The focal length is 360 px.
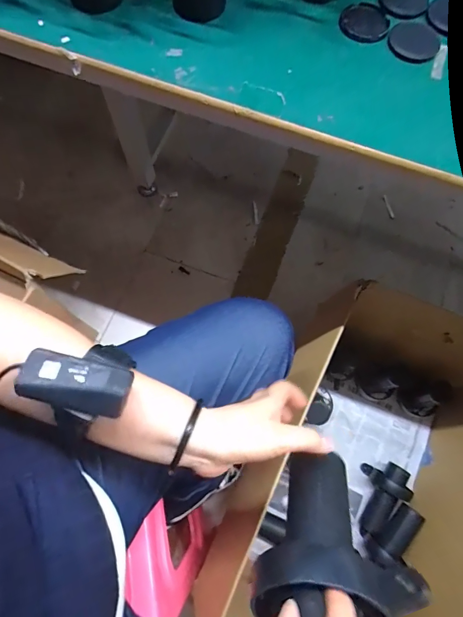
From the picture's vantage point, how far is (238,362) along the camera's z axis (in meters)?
0.43

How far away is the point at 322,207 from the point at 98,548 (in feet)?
3.90

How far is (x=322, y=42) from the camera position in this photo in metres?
0.37

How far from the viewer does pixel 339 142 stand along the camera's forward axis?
336 millimetres

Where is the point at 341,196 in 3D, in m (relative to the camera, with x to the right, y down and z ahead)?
(0.379, -0.384, 1.238)

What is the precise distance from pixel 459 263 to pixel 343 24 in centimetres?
100.1

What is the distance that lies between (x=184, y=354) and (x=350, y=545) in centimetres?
24.3

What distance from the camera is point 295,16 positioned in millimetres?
382

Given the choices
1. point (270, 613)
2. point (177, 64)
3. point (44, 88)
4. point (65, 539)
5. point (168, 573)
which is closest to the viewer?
point (270, 613)

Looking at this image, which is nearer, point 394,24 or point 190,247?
point 394,24

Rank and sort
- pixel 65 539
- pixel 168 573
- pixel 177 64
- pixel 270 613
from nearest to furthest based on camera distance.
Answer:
pixel 270 613, pixel 65 539, pixel 177 64, pixel 168 573

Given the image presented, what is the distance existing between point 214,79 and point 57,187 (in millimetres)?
960

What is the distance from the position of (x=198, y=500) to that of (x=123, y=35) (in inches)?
26.87

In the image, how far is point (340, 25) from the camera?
37.8cm

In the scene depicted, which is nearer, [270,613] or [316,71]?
[270,613]

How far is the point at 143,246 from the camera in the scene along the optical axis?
1.18 meters

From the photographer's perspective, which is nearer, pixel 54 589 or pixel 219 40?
pixel 54 589

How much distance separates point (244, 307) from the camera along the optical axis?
469 mm

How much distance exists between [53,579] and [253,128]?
42.6 centimetres

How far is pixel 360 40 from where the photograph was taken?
37.6 centimetres

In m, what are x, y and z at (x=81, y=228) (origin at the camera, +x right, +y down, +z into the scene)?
(-0.480, -0.256, 1.152)

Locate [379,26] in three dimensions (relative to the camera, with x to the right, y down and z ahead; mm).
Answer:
(155, -296, 379)

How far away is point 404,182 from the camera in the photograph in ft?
3.85
